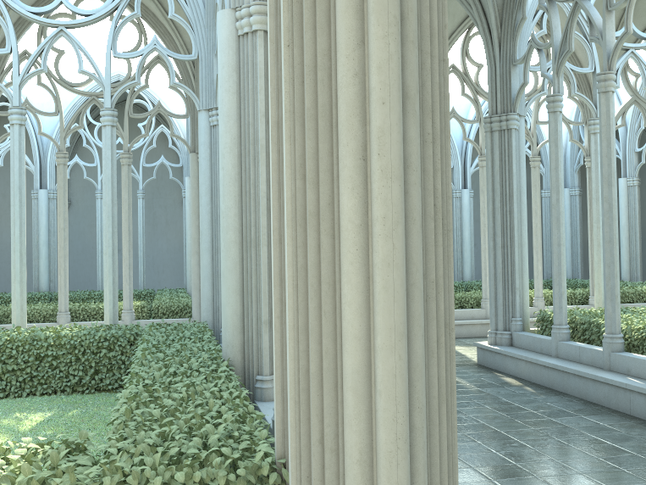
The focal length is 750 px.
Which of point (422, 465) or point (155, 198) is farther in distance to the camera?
point (155, 198)

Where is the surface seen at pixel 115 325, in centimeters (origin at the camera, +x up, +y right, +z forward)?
(-121, -305, 1101)

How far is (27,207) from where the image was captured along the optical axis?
27.1 m

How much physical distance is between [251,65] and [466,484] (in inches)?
156

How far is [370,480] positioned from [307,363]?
502mm

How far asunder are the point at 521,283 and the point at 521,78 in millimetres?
3328

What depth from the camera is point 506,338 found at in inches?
472

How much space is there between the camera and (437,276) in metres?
3.05

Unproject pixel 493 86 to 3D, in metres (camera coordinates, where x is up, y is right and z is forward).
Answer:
(2.55, 2.78, 12.29)

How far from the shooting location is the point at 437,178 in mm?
3061

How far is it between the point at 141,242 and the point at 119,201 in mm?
4643

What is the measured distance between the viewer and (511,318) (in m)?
12.0

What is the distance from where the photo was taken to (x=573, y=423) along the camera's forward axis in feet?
26.4

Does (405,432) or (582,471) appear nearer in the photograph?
(405,432)

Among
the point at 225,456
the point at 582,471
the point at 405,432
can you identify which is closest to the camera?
the point at 405,432

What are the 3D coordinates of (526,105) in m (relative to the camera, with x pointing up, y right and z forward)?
(2.25, 3.34, 12.36)

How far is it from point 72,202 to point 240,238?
73.6 feet

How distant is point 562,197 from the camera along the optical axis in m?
10.7

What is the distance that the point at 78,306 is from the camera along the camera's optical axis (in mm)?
15722

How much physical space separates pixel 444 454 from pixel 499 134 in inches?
385

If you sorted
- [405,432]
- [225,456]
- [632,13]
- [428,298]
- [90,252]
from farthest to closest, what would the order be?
[90,252]
[632,13]
[225,456]
[428,298]
[405,432]

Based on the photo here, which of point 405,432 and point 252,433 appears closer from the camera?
point 405,432

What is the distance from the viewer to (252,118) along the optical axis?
6615 mm
